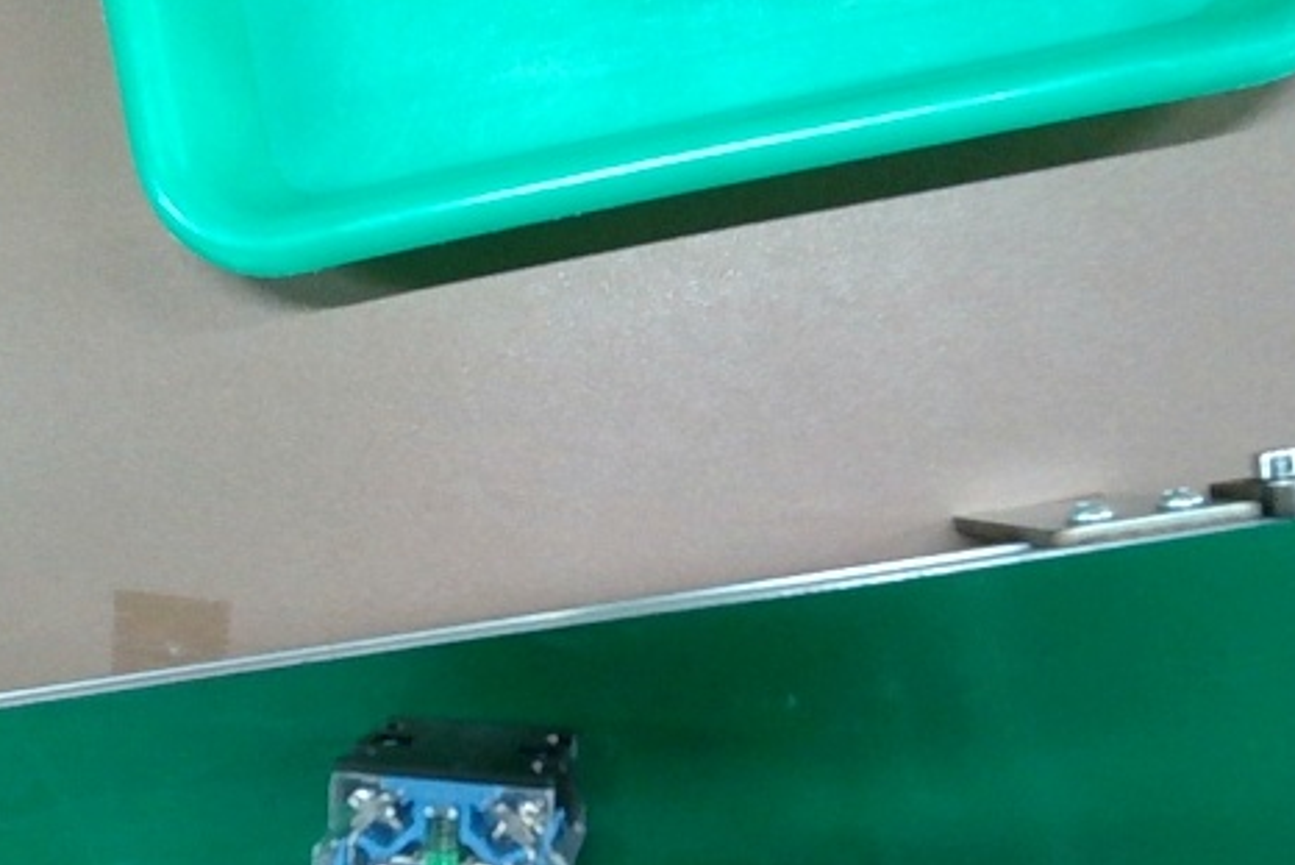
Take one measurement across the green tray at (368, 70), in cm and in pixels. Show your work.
Physical size: about 22.9 cm
Edges: (120, 82), (1260, 82)
Size in pixels = 1260 - 120 = 1140 px
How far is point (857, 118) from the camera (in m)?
0.210
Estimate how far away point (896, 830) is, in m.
0.176
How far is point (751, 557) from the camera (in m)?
0.244
